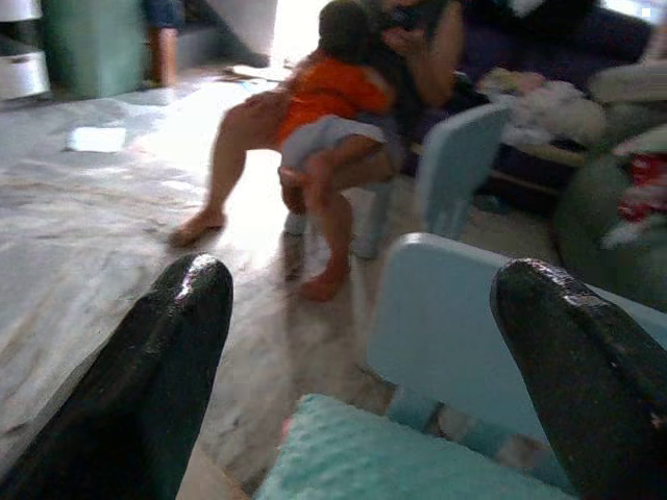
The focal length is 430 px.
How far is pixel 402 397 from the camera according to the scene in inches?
20.38

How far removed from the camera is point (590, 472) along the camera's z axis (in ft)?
0.233

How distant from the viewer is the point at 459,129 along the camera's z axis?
75.1 cm

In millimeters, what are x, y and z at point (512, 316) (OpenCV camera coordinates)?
(39, 15, 96)

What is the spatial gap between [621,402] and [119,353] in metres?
0.075

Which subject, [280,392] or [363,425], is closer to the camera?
[363,425]

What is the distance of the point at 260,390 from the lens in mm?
982

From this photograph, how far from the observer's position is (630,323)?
0.233ft

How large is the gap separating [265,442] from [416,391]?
522 mm

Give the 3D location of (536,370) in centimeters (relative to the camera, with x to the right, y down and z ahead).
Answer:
(4.0, 2.5, 8.5)

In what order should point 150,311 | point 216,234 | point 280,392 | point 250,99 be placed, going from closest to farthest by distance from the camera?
point 150,311 < point 280,392 < point 250,99 < point 216,234

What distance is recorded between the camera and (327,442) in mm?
449

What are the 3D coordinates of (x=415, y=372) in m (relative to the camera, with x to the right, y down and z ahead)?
(0.088, 0.143, 0.488)

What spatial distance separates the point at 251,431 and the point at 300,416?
0.467 meters

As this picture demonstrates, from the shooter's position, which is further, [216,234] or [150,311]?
[216,234]

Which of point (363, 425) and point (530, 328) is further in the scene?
point (363, 425)

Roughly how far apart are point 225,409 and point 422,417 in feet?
1.845

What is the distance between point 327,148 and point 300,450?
2.453ft

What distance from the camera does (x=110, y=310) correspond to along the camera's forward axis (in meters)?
1.068

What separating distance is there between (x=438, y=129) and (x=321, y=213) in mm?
425

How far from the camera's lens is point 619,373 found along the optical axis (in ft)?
0.209

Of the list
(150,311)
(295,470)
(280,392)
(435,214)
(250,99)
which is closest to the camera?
(150,311)

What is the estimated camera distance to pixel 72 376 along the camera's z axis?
0.203 ft
